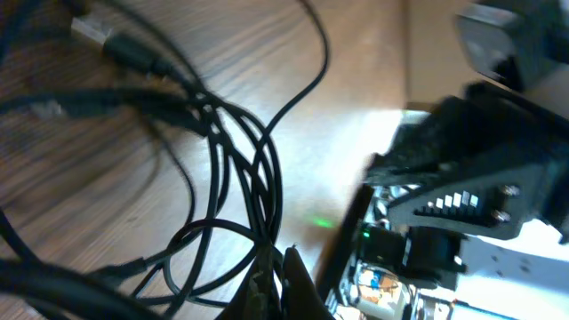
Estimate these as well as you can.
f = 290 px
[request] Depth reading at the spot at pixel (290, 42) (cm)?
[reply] 28 cm
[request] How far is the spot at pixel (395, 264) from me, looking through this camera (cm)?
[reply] 43 cm
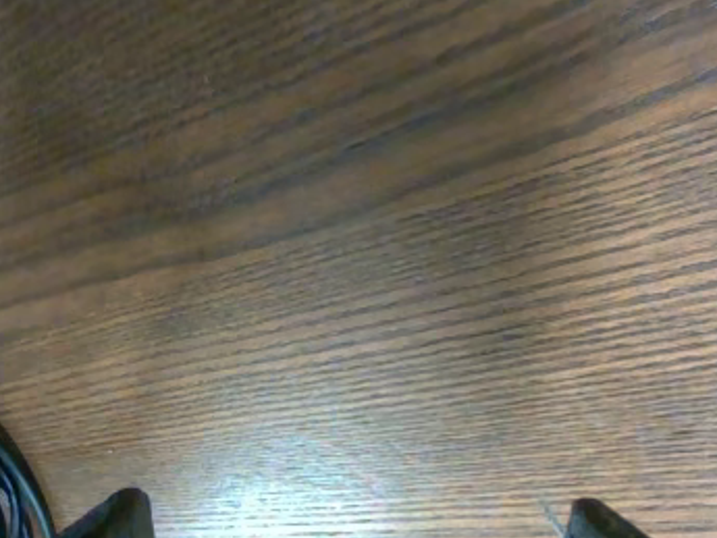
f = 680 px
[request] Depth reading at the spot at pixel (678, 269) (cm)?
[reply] 11 cm
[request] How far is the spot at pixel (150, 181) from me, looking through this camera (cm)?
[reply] 15 cm
